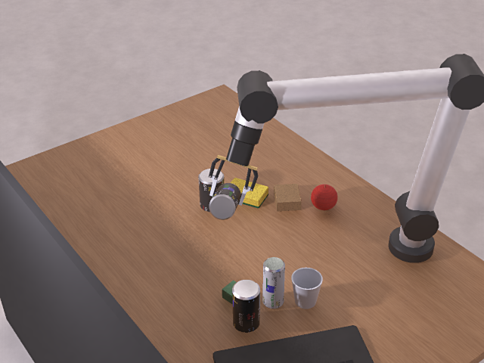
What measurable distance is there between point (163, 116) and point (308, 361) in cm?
116.7

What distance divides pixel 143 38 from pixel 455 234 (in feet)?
7.763

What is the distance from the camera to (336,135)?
11.787 ft

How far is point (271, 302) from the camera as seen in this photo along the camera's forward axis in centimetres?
180.1

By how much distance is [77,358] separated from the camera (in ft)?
6.142

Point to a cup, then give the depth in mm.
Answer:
[306,286], 1847 mm

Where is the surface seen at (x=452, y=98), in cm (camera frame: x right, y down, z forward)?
(47.8, -18.8, 164.8)

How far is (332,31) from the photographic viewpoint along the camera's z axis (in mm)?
4523

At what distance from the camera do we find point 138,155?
92.81 inches

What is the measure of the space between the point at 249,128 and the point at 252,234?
40.0cm

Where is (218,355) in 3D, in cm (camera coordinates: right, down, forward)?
(-5.4, 40.4, 169.1)

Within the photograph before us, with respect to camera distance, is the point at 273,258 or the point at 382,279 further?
the point at 382,279

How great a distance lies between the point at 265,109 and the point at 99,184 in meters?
0.728

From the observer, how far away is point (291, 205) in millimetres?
2113

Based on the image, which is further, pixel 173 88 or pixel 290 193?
pixel 173 88

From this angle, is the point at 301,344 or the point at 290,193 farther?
the point at 290,193

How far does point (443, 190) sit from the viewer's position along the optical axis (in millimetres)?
3233

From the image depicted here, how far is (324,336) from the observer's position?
173.1 cm
